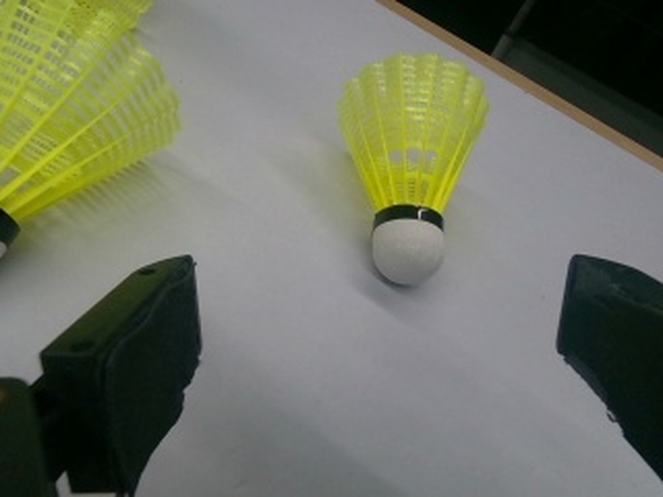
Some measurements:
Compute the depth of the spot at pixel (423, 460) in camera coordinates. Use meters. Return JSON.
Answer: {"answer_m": 0.128}
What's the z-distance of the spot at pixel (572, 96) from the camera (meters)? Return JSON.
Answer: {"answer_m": 1.460}
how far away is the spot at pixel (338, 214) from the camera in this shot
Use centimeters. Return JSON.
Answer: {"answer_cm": 18.6}
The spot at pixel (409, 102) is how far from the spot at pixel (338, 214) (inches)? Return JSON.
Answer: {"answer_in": 2.0}
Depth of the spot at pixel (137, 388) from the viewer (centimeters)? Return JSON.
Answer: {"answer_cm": 6.6}
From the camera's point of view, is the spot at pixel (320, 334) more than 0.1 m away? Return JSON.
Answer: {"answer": true}
